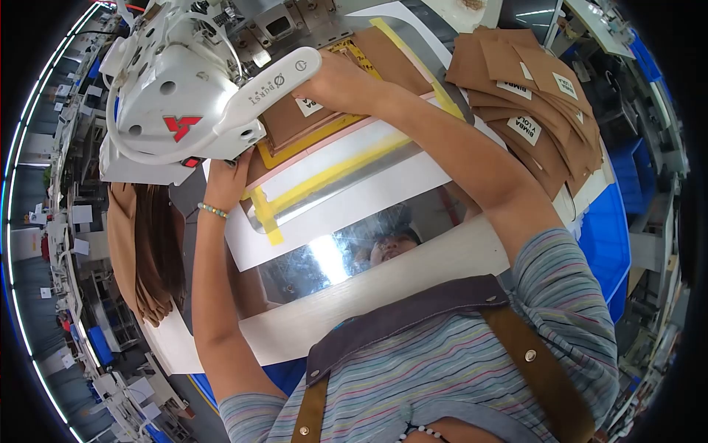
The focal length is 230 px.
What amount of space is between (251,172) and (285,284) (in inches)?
7.42

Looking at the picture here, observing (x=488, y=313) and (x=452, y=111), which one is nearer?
(x=488, y=313)

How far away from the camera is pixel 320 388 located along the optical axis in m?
0.213

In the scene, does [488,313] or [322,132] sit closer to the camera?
[488,313]

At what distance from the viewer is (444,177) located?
0.993 feet

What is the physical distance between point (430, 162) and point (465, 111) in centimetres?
11.4

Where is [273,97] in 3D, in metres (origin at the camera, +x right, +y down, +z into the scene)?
(-0.062, -0.108, 0.153)

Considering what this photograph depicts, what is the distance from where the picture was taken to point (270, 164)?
1.102ft

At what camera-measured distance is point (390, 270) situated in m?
0.343

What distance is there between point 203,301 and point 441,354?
329 mm

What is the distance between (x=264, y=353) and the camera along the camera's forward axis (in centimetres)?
37.6

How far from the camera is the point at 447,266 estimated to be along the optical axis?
0.334 meters

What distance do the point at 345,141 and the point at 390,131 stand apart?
69 millimetres

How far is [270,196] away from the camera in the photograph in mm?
343

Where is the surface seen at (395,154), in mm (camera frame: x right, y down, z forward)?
(65, -108, 310)

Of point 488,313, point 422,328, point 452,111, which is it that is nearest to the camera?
point 488,313

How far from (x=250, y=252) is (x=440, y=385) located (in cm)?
33.4

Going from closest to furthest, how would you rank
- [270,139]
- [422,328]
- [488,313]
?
[488,313], [422,328], [270,139]

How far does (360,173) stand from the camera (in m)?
0.320

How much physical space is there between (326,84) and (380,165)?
138mm

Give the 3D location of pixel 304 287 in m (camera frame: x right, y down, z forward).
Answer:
(-0.072, 0.090, 0.347)

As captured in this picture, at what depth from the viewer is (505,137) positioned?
277 millimetres
